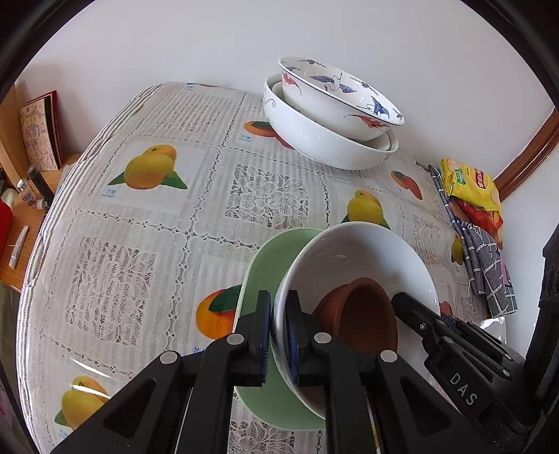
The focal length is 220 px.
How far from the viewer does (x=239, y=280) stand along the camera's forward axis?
164 mm

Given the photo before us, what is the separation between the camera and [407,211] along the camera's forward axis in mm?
277

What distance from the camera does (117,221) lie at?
152 mm

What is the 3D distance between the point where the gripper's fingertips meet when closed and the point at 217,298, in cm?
5.0

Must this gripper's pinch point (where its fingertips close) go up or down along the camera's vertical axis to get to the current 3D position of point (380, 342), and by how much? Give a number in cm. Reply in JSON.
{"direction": "down", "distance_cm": 2.8}

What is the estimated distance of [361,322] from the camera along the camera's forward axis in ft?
0.393

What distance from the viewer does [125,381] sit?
10.1 centimetres

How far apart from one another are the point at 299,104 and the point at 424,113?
1.070 feet

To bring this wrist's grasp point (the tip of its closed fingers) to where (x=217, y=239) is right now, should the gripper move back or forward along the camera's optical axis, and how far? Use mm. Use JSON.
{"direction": "forward", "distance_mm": 43}

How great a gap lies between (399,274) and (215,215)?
0.514ft

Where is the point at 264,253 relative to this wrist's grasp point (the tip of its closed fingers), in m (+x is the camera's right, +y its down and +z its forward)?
(-0.008, -0.028, 0.024)

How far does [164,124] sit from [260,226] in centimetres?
19.1

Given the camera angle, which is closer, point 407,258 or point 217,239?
point 407,258

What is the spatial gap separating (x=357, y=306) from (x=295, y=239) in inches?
2.79

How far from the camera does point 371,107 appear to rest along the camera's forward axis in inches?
10.30

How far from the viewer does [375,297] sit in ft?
0.405

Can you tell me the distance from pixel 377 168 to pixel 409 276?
0.238 metres

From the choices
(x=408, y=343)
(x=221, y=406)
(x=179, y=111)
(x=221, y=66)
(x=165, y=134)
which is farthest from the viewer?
(x=221, y=66)

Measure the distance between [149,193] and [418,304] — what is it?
0.785 feet

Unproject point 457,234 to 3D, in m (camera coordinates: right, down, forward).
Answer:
(0.356, -0.016, 0.309)

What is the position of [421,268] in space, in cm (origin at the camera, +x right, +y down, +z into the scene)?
(10.2, 1.7, 12.5)

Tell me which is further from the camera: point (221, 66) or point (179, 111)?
point (221, 66)

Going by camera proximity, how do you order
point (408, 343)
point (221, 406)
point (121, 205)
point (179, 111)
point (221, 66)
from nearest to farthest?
point (221, 406) → point (408, 343) → point (121, 205) → point (179, 111) → point (221, 66)

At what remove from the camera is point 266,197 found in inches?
8.20

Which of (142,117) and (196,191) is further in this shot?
(142,117)

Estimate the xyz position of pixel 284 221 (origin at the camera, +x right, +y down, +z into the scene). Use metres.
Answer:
(0.008, -0.020, 0.201)

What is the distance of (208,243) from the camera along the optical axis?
170mm
